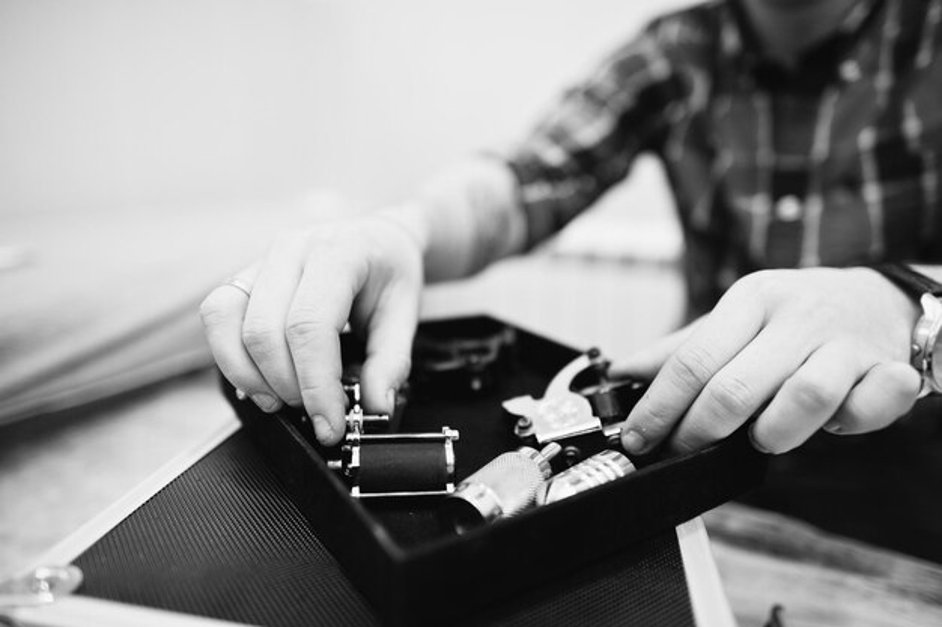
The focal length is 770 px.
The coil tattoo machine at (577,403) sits 0.43 m from the camera.
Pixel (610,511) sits 0.34 m from the camera.
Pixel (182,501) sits 0.41 m from the camera.
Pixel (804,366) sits 0.38 m from the camera.
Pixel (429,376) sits 0.48 m from the camera.
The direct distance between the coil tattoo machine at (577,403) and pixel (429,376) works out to 0.10 m.
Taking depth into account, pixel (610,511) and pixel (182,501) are 0.22 m apart.
